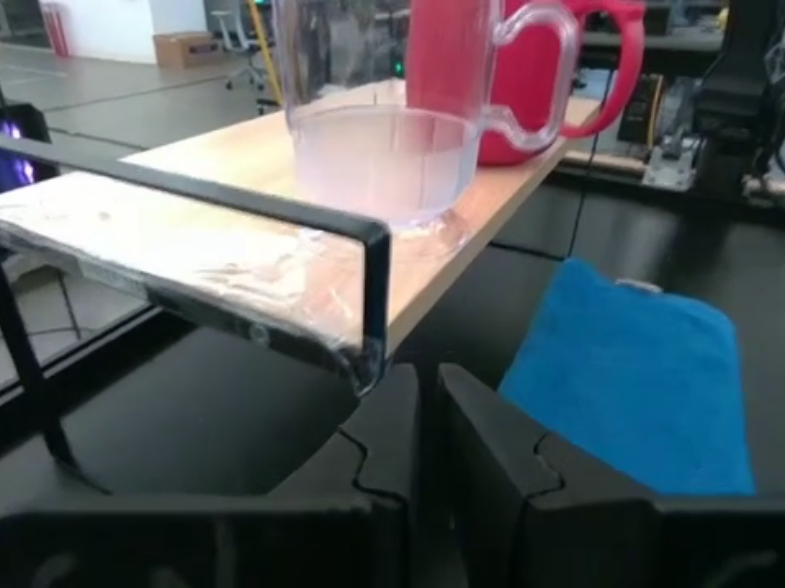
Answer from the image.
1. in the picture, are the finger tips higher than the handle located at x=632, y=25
no
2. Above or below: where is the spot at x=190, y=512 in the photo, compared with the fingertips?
below
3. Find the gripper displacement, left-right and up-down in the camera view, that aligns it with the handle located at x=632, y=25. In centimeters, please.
9.4 cm to the right, then 8.8 cm up
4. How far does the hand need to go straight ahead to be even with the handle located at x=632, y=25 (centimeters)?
14.8 cm
